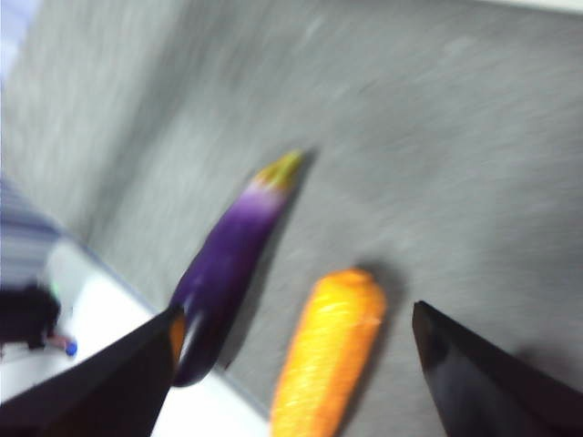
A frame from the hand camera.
How much more must the gripper move forward for its fingers to be level with the eggplant at (211, 289) in millimetres? Roughly is fine. Reply in plain English.
Answer:
I'd say 165 millimetres.
lateral offset of the eggplant at (211, 289) from the gripper fingers in millimetres? Roughly is fine. Reply in plain English.
Answer:
Best guess: 66 millimetres left.
